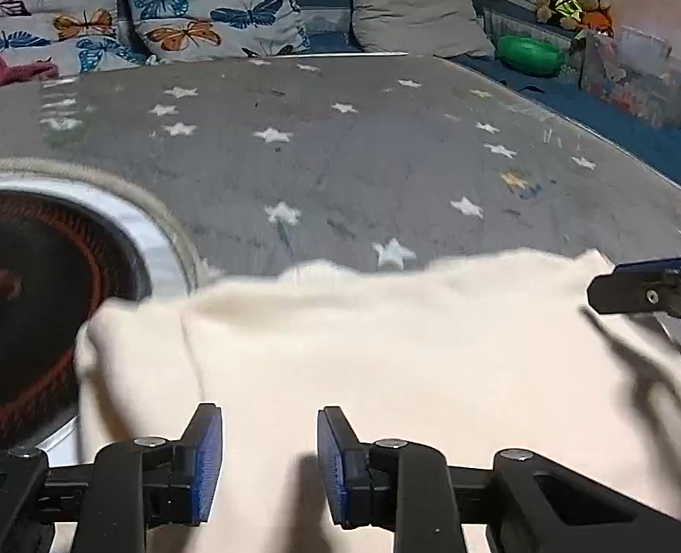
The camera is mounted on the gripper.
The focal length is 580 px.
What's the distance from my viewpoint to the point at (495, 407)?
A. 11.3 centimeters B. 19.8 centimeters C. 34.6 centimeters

B

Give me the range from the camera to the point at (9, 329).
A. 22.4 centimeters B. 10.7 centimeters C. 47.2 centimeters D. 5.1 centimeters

A

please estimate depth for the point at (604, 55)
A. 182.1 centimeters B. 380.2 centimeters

A

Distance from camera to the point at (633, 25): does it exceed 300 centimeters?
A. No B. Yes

A

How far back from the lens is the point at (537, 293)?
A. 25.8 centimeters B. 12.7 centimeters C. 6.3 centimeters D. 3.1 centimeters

A

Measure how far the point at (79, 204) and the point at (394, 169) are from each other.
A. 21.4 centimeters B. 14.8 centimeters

A

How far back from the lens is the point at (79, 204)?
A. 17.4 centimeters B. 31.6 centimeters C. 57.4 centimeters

B

